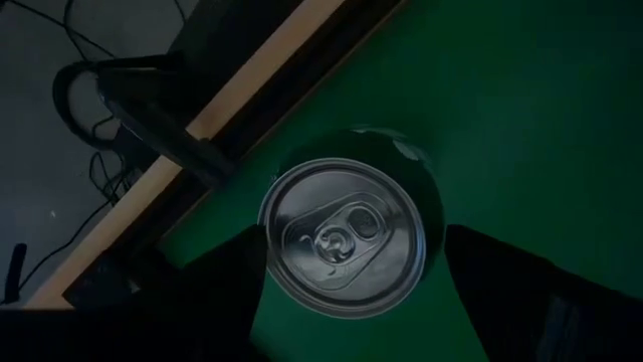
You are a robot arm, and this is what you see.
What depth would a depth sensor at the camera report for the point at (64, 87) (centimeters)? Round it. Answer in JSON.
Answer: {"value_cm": 111}
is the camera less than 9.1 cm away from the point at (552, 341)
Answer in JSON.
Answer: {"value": true}
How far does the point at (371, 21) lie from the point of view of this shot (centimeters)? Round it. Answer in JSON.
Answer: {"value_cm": 19}
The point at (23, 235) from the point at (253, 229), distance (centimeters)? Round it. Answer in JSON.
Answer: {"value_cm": 170}
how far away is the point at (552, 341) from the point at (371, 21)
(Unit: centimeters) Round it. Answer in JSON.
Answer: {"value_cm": 18}
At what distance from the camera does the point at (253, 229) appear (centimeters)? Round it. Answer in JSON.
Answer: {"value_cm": 10}
